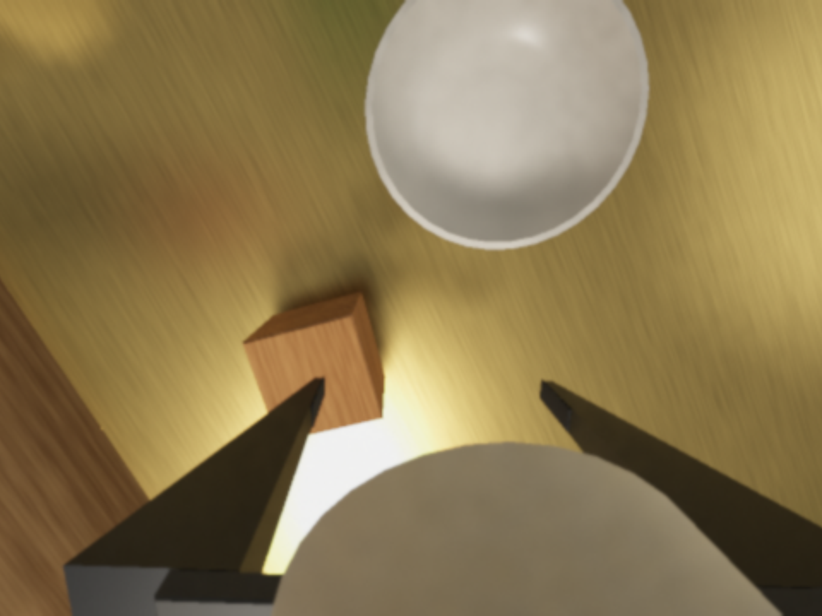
**Work out how far left or right the bowl at (506, 113) is from the claw.
a: left 4.0cm
b: right 4.0cm**
b

**Which is closer to the manipulator's fingertips, the cube at (321, 356) or the spot at (569, 296)?
a: the spot at (569, 296)
b: the cube at (321, 356)**
b

**Distance from the jaw tips to the bowl at (506, 113) along the approach axis?
a: 21.2cm
b: 14.8cm
c: 7.3cm
d: 10.4cm**
c

**Could you tell me how far to the left or right the spot at (101, 50) is from the fingers?
a: left 16.2cm
b: right 16.2cm**
a

**How far is the spot at (101, 50) from me, looking through this camera?
a: 21.4cm
b: 8.6cm
c: 13.6cm**
a

